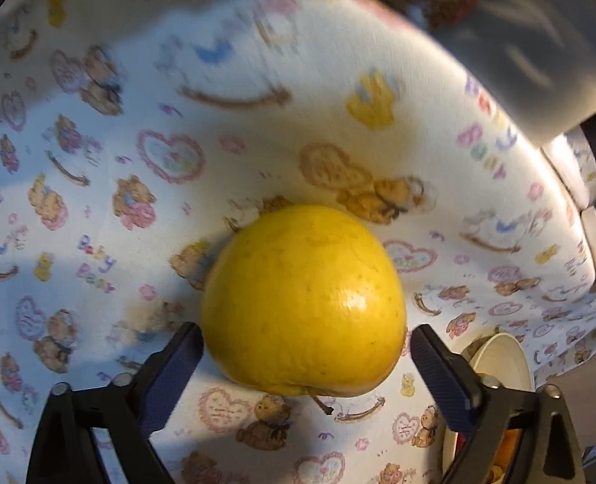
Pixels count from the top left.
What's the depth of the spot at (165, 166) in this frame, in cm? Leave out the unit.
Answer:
11.0
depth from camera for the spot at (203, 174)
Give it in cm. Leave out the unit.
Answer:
11.1
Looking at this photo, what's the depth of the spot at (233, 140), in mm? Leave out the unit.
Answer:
92
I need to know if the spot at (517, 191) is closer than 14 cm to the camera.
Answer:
yes
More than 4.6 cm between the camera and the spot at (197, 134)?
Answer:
yes
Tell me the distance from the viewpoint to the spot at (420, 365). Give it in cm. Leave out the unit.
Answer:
9.3
